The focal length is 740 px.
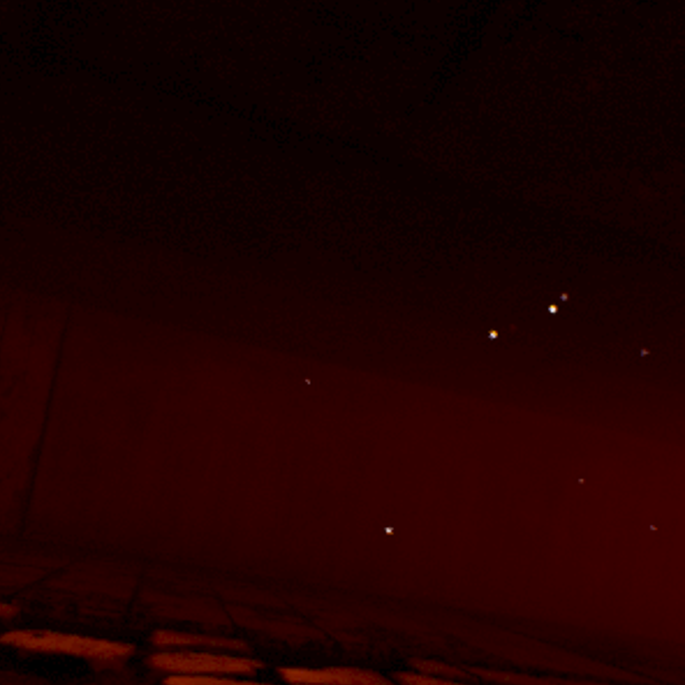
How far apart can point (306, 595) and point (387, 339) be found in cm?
272

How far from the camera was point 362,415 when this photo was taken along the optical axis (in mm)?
9112

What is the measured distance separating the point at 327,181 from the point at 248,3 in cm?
138

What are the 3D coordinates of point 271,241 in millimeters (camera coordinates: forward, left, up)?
(5805, 516, 692)

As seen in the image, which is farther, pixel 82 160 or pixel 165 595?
pixel 82 160

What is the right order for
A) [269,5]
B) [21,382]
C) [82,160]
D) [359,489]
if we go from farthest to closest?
1. [359,489]
2. [21,382]
3. [82,160]
4. [269,5]

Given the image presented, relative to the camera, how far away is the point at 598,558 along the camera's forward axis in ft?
30.9

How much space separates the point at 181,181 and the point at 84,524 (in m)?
4.63

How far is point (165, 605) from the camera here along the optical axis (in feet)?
13.6

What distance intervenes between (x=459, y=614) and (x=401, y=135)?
5.17 meters

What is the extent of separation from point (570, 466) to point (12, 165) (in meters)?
7.28

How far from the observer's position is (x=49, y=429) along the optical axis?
27.1ft

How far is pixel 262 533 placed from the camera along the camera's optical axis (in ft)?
27.9

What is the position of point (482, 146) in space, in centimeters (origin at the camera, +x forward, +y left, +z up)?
(411, -74, 97)

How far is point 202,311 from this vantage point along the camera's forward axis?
26.2ft

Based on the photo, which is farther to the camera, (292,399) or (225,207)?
(292,399)

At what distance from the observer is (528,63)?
11.4ft

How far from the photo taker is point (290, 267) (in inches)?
246

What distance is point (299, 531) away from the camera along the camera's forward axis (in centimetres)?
862

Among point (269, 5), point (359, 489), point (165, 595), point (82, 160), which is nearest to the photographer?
point (269, 5)

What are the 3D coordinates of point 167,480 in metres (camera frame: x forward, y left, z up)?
(8.42, 2.00, -1.62)

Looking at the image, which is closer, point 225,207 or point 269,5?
point 269,5

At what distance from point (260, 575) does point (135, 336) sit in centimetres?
308
